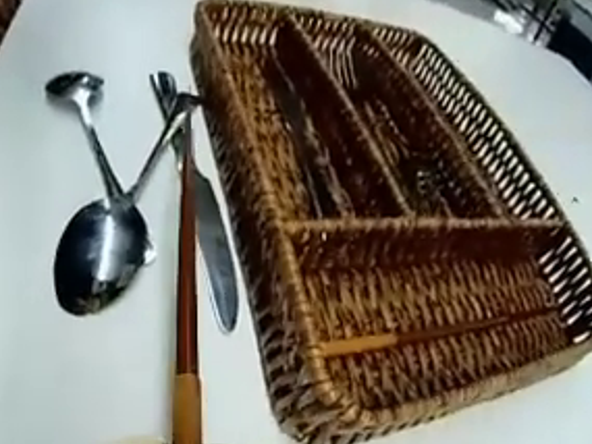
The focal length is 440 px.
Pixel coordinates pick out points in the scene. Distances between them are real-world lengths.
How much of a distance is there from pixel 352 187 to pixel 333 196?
14mm

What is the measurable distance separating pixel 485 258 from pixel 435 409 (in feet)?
0.52

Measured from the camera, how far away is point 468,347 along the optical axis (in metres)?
0.25

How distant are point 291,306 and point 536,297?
0.747 feet

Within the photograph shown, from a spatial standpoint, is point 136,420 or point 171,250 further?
point 171,250

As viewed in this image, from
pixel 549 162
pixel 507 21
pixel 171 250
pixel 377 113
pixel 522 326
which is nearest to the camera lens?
pixel 171 250

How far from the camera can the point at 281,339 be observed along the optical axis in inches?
7.69

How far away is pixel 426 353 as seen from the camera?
0.790 feet

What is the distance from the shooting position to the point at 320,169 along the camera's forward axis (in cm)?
30.8

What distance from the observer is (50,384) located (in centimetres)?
16.6

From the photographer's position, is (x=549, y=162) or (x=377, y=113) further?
(x=549, y=162)

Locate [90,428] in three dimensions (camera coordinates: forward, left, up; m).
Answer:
(0.160, 0.086, -0.090)

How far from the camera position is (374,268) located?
264mm

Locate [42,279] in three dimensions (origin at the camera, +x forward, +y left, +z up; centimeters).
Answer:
(19.8, 13.0, -2.9)

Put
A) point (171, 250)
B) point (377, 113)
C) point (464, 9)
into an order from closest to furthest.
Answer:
point (171, 250) → point (377, 113) → point (464, 9)

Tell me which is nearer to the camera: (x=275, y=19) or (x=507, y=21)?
(x=275, y=19)

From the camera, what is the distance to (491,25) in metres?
0.80

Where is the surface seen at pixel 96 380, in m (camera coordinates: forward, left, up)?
(0.175, 0.088, -0.073)

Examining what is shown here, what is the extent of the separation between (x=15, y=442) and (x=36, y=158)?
18.3 cm

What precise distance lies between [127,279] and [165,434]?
82mm

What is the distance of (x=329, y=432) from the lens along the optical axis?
174mm

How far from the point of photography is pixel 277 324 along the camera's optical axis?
0.20 m

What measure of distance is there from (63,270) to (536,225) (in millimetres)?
308
